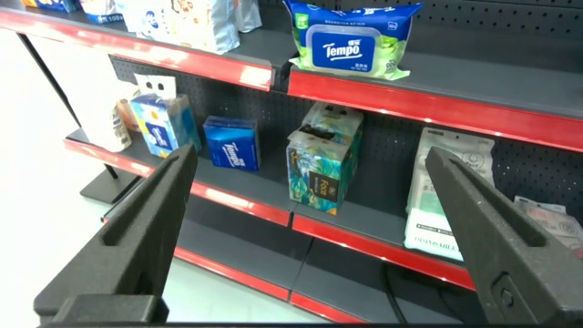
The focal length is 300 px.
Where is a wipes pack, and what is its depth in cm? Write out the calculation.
Pixel: (351, 41)
Edges: (294, 38), (406, 41)
Size in the image = √((406 − 294)² + (41 − 38)²) = 112 px
Real size ≈ 16.8 cm
Distance from the camera = focal length × real size / size in the image = 300 × 16.8 / 112 = 45.0 cm
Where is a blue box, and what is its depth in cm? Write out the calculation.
Pixel: (231, 144)
Edges: (206, 140), (257, 146)
Size in the image = √((257 − 206)² + (146 − 140)²) = 51 px
Real size ≈ 14.5 cm
Distance from the camera = focal length × real size / size in the image = 300 × 14.5 / 51 = 85.3 cm
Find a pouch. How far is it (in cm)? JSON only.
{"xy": [427, 211], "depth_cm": 68.6}
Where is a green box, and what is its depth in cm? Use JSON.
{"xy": [323, 159], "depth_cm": 64.7}
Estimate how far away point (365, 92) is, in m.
0.469
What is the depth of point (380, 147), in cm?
87.0
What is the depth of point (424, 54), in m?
0.532
